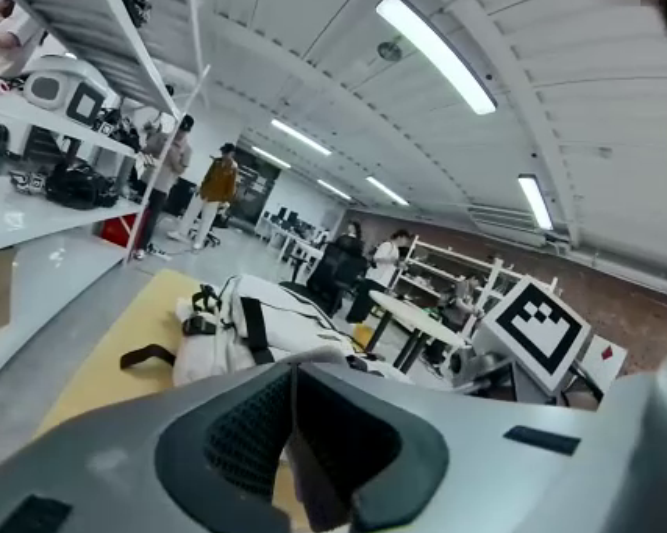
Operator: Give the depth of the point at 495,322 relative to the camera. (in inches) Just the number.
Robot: 5.9
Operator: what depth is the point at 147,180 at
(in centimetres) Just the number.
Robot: 175.6
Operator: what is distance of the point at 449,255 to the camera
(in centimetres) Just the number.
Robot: 461.7
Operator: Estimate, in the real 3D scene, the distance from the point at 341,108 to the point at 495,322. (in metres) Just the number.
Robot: 3.854
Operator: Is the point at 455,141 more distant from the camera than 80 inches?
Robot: yes
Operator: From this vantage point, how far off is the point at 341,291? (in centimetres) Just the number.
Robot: 227.0
